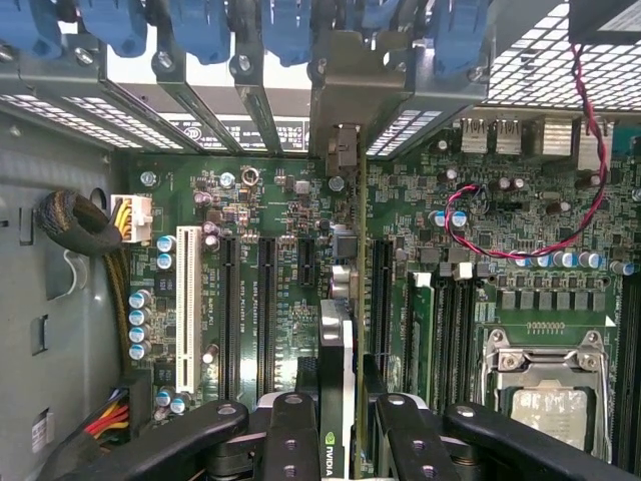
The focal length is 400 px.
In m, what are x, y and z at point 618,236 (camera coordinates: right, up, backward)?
(0.169, 0.005, -0.220)

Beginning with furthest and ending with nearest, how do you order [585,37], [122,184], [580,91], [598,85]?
[122,184], [598,85], [580,91], [585,37]

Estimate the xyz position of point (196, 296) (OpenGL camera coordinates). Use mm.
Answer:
(-64, -27, -206)

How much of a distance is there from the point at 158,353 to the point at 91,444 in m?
0.054

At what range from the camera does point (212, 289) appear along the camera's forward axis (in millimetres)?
213

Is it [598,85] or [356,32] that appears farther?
[598,85]

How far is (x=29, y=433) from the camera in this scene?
0.491ft

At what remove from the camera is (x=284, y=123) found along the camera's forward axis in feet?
0.486

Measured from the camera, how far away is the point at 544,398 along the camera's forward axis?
217mm

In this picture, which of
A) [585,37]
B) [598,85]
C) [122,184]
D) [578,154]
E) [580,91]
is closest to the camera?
[585,37]

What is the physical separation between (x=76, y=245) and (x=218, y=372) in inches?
3.98

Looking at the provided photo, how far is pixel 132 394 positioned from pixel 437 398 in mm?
161

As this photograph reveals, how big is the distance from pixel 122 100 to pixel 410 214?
0.149 meters

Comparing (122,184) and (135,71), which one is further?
(122,184)

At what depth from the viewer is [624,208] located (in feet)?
0.722

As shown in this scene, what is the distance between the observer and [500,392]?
0.714ft

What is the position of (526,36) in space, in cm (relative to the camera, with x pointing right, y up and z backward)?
(6.0, 6.1, -11.4)

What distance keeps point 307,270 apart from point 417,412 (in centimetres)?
12.2

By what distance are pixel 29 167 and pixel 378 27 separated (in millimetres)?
133

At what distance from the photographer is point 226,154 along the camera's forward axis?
210 mm

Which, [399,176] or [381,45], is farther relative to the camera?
[399,176]

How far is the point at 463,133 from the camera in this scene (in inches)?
7.81

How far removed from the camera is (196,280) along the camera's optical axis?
0.206 m
